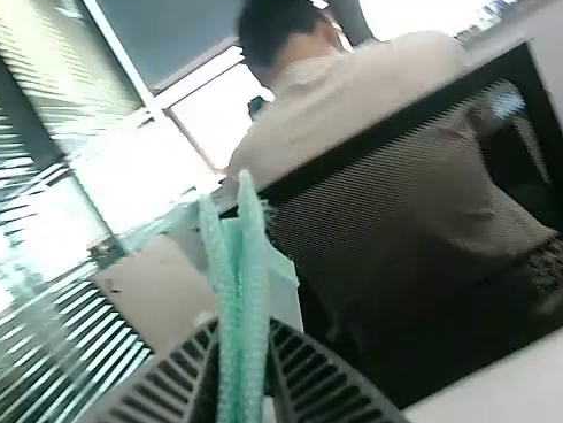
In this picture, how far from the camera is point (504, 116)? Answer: 64.6 centimetres
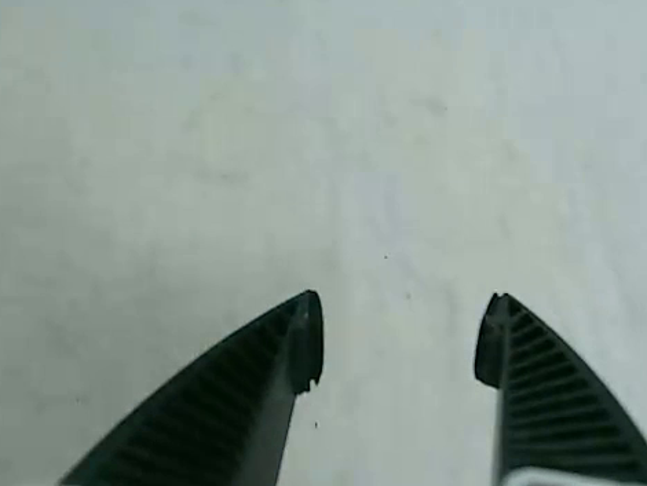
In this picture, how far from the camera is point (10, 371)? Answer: 20.5 centimetres
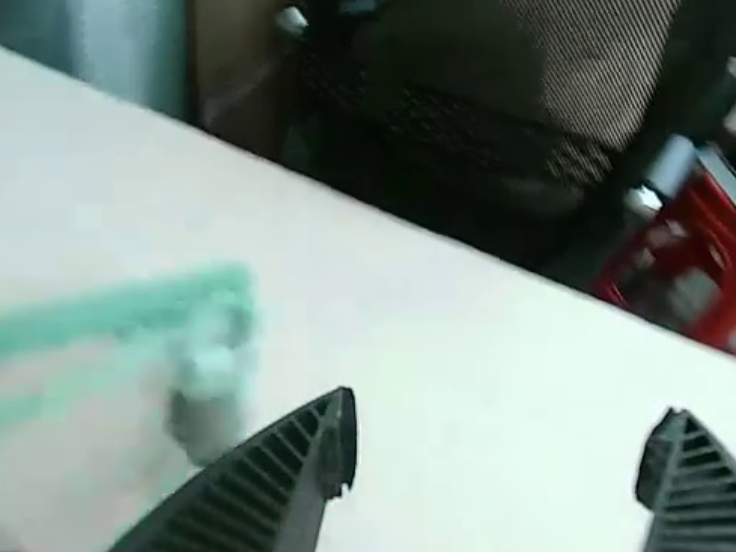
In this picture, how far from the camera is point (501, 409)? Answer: 41.5 centimetres
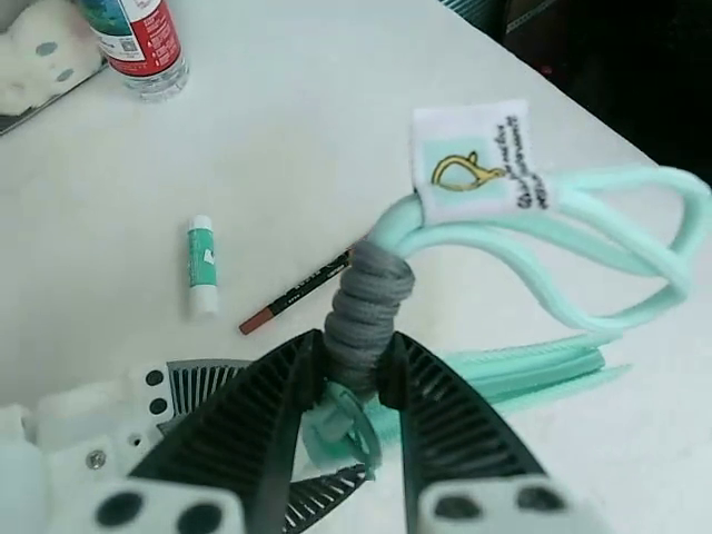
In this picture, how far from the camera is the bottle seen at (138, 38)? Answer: 38.3 centimetres
